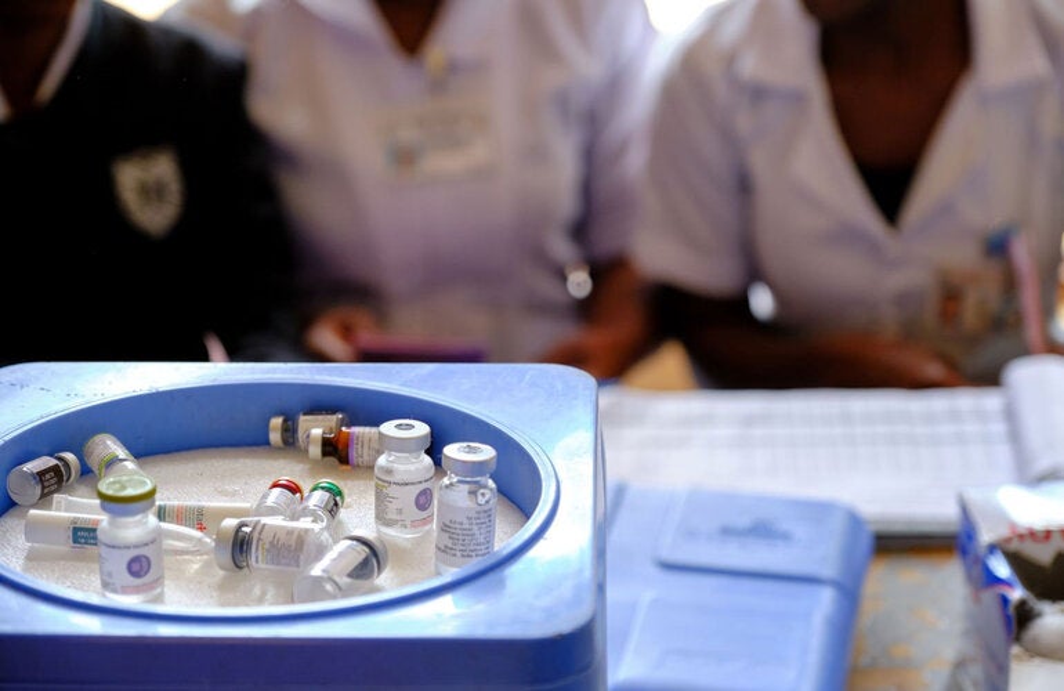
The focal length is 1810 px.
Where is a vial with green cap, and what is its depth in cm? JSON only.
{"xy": [130, 539], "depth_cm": 57.4}
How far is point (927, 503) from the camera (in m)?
0.830
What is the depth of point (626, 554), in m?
0.751
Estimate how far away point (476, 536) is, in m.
0.593
